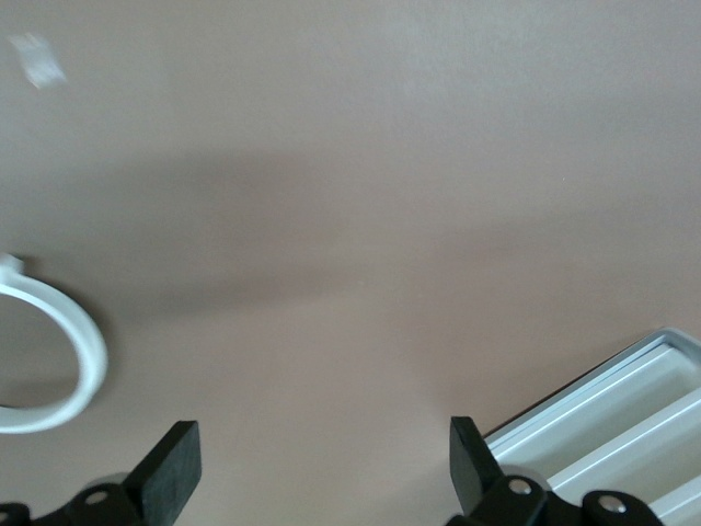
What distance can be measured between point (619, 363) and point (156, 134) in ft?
1.74

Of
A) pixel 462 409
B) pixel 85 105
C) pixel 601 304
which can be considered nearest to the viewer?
pixel 85 105

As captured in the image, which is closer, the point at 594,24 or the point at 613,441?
the point at 594,24

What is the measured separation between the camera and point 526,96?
0.37 meters

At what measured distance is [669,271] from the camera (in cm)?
45.5

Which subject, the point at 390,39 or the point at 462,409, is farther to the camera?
the point at 462,409

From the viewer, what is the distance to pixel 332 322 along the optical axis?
435 millimetres

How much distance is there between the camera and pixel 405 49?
1.140 feet

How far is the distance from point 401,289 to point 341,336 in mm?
80

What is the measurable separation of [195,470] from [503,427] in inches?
17.46

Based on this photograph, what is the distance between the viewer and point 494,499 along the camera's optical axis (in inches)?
3.93

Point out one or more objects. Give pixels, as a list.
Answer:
- white ring (49, 352)

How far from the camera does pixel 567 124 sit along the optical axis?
0.39m

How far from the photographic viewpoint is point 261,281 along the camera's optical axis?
0.41 meters

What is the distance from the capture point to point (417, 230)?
0.41 metres

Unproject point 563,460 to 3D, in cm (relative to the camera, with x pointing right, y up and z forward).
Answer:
(22.7, -20.9, 45.5)

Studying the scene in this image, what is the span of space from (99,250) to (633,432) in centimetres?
54.0

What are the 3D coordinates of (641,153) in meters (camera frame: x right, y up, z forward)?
(0.275, 0.109, 0.402)
